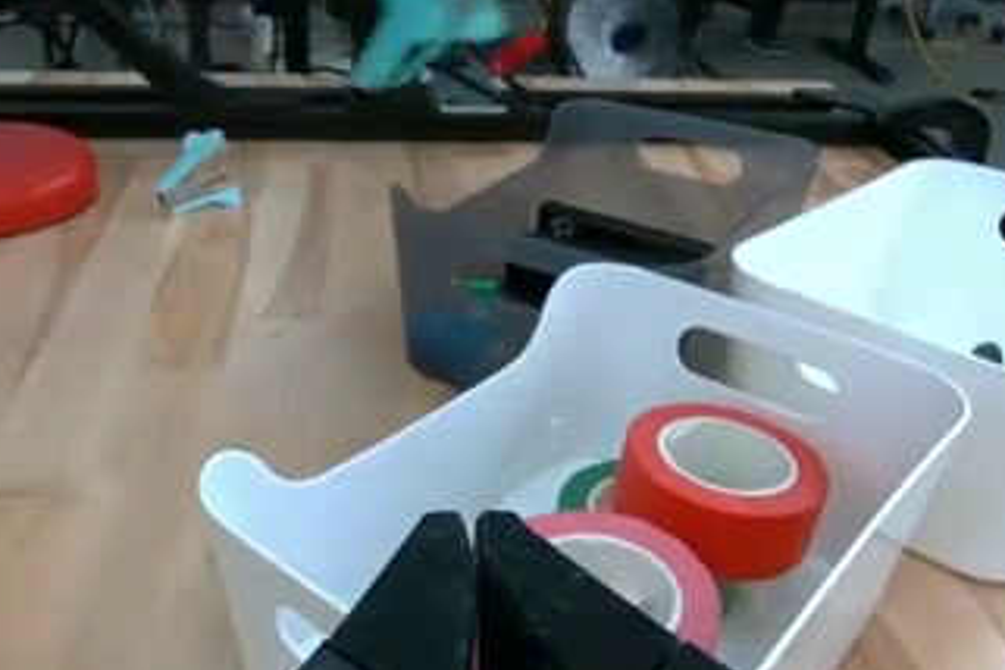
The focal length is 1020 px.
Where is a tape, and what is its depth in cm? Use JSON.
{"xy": [724, 480], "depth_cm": 30.9}
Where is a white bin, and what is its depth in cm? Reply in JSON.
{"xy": [474, 468], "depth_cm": 33.4}
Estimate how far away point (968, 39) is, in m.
4.225
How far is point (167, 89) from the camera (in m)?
0.739
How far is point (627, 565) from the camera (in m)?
0.259
